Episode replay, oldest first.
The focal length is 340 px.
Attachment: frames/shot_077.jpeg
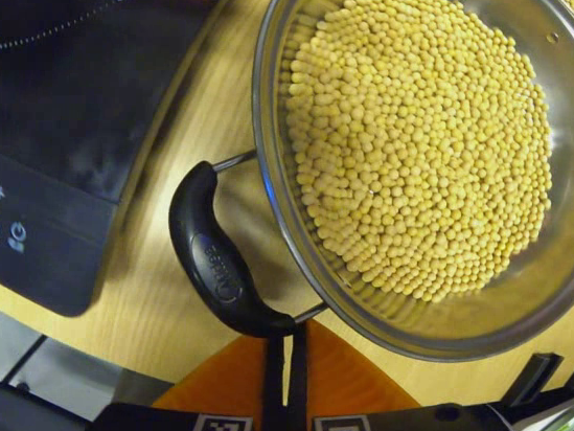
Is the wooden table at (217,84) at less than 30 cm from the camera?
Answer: yes
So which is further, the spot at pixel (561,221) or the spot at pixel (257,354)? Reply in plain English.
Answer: It would be the spot at pixel (561,221).
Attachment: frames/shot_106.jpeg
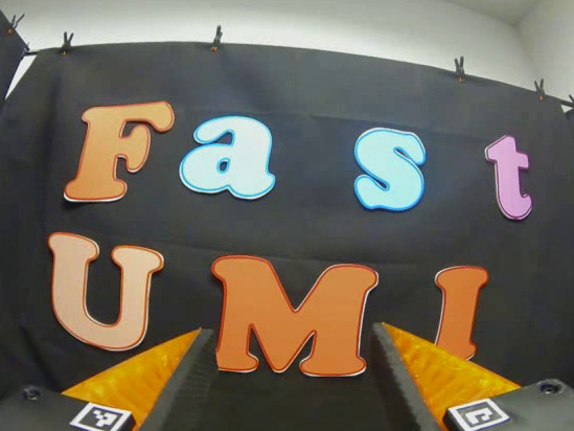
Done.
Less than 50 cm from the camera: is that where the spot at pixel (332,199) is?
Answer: no
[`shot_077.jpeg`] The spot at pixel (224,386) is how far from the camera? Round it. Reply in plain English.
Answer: Around 9 cm.
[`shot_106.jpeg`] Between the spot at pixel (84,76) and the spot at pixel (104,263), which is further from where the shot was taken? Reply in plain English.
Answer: It would be the spot at pixel (84,76).
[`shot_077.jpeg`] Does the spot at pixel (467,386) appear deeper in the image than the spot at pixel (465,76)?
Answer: yes
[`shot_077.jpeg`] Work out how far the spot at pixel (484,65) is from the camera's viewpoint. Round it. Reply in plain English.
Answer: 19 cm, roughly.
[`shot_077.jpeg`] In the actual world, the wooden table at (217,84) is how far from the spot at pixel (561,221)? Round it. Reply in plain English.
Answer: Looks like 26 cm.
